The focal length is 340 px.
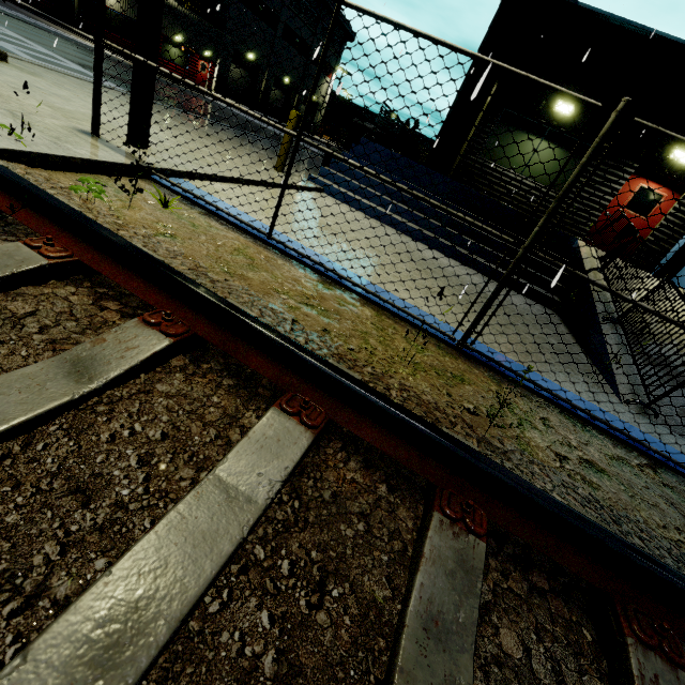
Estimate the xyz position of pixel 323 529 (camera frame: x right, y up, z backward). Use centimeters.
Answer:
(-7, -67, -123)

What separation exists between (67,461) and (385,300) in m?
2.86

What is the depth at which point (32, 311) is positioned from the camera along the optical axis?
4.96 ft

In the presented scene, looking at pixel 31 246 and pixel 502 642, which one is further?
pixel 31 246

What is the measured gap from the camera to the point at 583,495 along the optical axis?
218 cm

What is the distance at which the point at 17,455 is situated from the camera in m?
1.04

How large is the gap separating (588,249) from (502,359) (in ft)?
22.9

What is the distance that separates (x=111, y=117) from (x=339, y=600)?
7.02 metres

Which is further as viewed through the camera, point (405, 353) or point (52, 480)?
point (405, 353)

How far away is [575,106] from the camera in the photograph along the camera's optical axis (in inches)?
393

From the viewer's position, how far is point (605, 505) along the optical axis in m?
2.21

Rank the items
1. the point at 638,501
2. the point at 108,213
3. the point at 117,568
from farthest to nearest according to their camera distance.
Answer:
the point at 108,213 → the point at 638,501 → the point at 117,568

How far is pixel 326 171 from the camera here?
862cm

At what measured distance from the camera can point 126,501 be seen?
1048mm

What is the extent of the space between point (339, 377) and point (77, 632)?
3.49ft

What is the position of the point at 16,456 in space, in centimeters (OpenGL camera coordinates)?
(-99, -34, -104)

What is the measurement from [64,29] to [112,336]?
128ft

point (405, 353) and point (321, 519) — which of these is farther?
point (405, 353)

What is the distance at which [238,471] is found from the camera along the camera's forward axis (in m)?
1.20

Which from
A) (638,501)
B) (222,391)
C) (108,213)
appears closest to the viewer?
(222,391)

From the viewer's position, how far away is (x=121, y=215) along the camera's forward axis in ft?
9.53

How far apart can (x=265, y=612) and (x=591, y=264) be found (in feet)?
29.9

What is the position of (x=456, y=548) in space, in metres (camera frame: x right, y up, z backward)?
(0.41, -0.75, -1.24)
